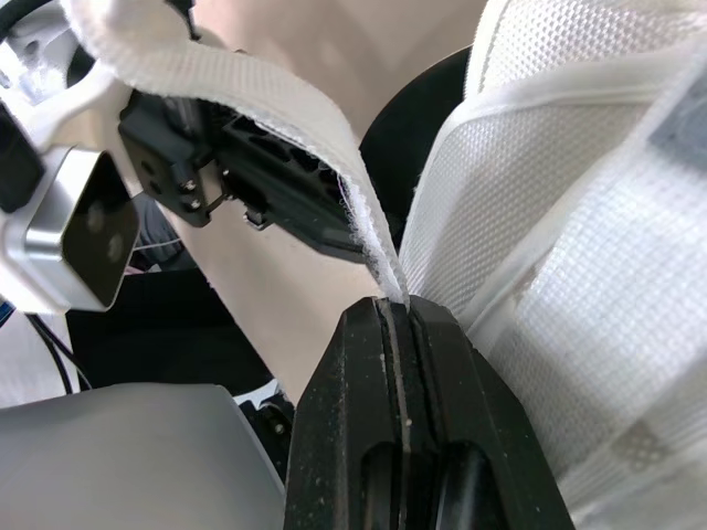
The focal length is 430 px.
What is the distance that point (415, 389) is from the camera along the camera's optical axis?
6.4cm

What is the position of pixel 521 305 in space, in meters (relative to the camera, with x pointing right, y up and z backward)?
(0.030, -0.007, -0.076)

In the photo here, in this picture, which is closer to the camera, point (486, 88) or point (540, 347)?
point (540, 347)

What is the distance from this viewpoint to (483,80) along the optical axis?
9.5cm

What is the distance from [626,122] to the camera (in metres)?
0.072

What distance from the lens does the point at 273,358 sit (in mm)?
285

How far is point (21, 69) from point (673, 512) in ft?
0.716

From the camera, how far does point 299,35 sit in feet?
0.639

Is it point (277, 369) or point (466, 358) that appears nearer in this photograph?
point (466, 358)

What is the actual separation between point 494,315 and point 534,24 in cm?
6.1

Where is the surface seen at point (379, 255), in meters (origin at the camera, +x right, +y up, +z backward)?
(0.006, 0.002, -0.097)

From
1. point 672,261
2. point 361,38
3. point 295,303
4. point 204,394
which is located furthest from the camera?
point 204,394

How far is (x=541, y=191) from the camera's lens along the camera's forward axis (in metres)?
0.082

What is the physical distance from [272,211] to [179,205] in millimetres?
34

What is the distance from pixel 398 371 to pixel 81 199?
0.331 ft

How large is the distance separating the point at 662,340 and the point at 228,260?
277 millimetres

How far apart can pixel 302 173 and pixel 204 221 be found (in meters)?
0.047

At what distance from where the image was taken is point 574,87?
7.9 cm

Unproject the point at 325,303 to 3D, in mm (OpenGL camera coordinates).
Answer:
(-14, -20, -225)

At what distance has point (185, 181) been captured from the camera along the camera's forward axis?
141mm

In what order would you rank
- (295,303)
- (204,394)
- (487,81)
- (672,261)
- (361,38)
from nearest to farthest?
(672,261) < (487,81) < (361,38) < (295,303) < (204,394)

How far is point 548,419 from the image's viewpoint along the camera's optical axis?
7.0 cm

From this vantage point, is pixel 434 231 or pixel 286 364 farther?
pixel 286 364
